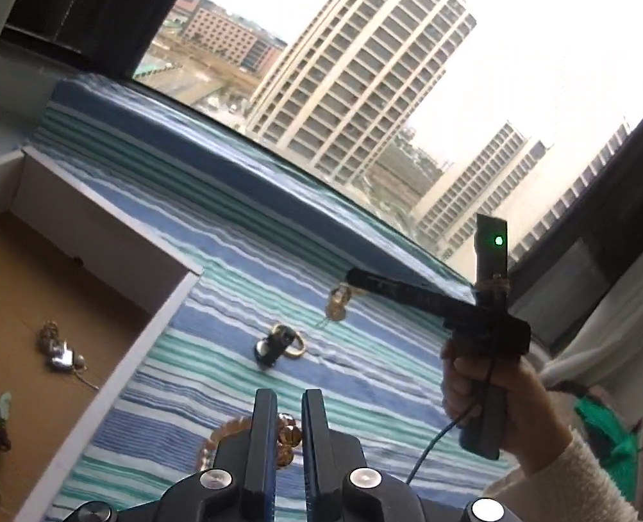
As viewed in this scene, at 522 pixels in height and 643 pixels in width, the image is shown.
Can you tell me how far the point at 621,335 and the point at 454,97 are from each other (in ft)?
3.487

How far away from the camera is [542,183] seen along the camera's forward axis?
107.6 cm

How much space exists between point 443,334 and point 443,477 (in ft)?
1.619

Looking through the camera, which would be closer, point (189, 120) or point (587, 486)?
point (587, 486)

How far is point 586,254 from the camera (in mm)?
1212

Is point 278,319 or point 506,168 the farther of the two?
point 506,168

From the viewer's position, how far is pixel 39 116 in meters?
0.603

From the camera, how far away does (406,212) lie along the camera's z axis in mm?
1069

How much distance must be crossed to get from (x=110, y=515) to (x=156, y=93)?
85.8 cm

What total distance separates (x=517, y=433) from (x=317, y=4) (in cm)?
85.9

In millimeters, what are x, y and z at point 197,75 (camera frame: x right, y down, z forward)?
(-262, -418, 783)

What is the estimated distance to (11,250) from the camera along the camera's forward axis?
1.271 ft

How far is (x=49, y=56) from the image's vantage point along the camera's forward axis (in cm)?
60.2

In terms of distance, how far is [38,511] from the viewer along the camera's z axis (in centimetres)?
16.3

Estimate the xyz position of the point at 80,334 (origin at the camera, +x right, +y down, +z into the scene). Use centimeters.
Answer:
(-27.1, 7.8, 38.3)

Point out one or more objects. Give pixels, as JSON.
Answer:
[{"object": "amber bead bracelet", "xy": [285, 439]}, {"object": "white box", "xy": [109, 382]}]

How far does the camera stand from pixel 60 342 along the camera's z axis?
348 millimetres

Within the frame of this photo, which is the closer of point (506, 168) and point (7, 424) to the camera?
point (7, 424)
